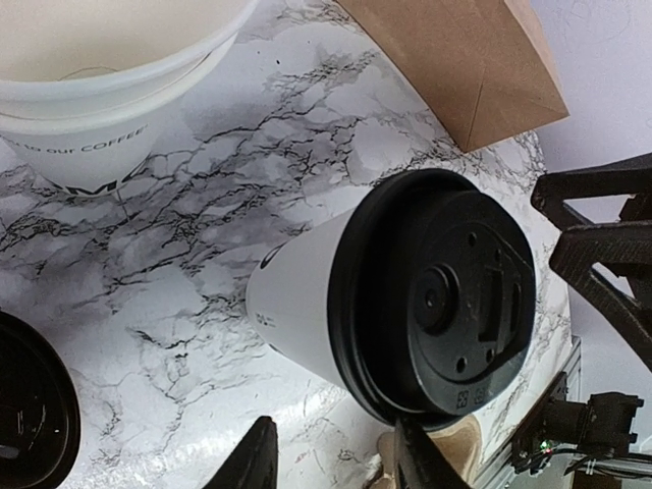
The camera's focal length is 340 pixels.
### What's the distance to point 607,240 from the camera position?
8.7 centimetres, roughly.

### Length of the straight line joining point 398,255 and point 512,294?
It comes to 5.4 centimetres.

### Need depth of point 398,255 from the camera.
It's about 8.8 centimetres away.

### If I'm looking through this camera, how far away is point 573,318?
Estimated at 54.5 centimetres.

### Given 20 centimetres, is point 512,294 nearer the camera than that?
Yes.

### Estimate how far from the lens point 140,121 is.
Roughly 7.2 centimetres from the viewpoint.

